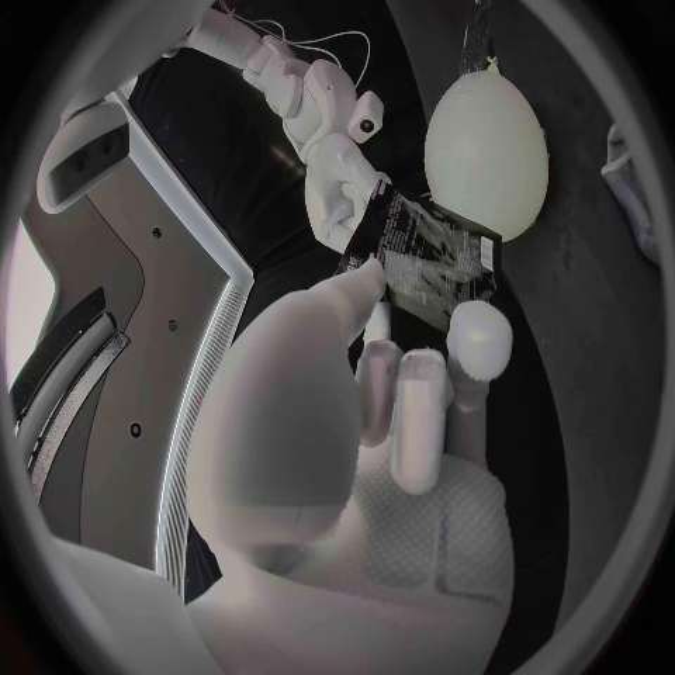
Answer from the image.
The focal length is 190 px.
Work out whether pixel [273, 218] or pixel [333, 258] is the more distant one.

Pixel [273, 218]

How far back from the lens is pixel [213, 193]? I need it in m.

About 1.192 metres

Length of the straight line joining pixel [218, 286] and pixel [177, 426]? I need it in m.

About 0.930 metres

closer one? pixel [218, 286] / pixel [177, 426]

Pixel [177, 426]

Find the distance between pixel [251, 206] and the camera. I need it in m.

About 1.278 metres

